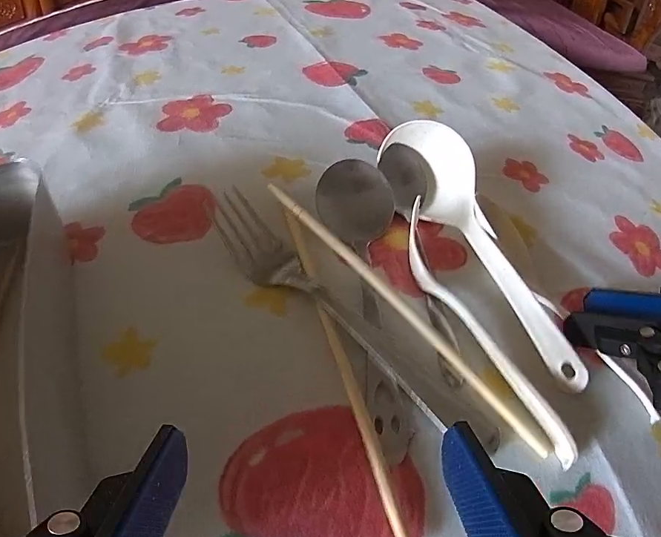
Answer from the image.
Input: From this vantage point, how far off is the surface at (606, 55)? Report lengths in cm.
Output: 84.0 cm.
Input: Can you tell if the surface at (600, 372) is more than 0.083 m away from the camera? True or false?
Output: True.
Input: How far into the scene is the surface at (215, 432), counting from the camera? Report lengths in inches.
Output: 6.7 in.
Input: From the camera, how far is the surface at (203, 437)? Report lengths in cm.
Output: 16.8 cm.
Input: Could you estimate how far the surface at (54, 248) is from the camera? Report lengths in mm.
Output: 189 mm.
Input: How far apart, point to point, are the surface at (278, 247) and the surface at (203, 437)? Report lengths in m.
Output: 0.105 m.
